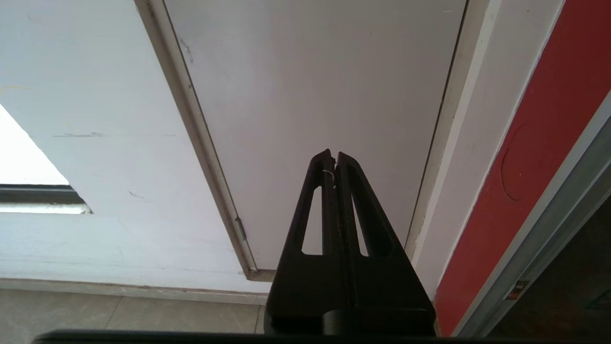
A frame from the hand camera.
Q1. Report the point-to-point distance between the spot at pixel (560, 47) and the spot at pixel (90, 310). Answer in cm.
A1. 169.8cm

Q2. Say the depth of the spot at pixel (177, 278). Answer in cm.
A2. 117.9cm

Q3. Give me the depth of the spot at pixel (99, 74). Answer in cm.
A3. 60.7cm

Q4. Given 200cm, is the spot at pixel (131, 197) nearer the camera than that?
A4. yes

